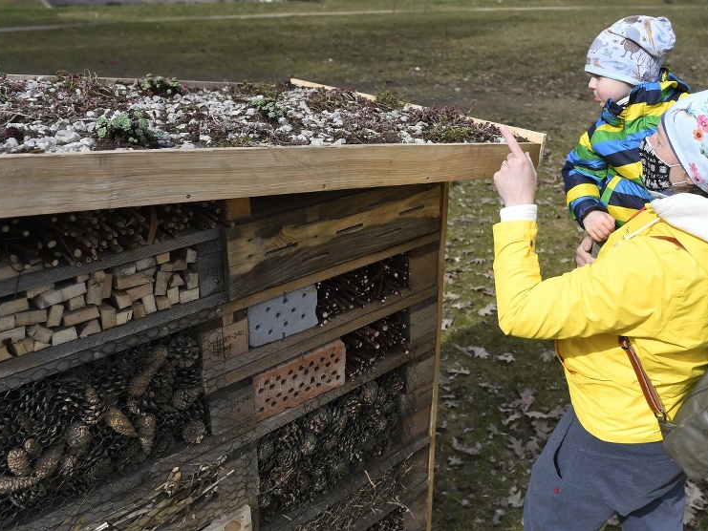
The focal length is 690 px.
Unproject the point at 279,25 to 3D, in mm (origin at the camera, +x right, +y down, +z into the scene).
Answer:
(-2582, -8328, 23863)

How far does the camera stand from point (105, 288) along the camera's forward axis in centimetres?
254

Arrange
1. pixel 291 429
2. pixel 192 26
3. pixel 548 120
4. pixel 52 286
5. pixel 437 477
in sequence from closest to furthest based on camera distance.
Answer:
pixel 52 286 → pixel 291 429 → pixel 437 477 → pixel 548 120 → pixel 192 26

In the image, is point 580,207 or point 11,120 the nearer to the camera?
point 11,120

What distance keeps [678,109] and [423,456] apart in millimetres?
2727

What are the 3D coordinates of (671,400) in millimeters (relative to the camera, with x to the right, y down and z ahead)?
(1347, 574, 2913)

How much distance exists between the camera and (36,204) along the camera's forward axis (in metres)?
2.02

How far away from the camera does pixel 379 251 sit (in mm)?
3580

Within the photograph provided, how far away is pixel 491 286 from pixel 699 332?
5.13 metres

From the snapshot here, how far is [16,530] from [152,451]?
0.59 metres

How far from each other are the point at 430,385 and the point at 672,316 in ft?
6.28

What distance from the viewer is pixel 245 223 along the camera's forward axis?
2.87 m

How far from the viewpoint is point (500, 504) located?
5064mm

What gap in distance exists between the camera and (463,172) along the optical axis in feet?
11.0

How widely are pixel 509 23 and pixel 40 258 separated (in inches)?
1097

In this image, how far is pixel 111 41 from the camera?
1929 centimetres

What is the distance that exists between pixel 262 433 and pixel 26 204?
1742 millimetres

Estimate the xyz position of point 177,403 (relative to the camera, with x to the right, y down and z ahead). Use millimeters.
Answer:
(-766, 599, 2986)

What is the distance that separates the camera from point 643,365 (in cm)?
280

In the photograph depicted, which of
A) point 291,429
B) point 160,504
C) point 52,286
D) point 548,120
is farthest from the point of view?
point 548,120

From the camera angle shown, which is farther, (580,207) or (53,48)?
(53,48)

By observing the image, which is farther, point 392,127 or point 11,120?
point 392,127

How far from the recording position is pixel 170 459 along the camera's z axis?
3.01 metres
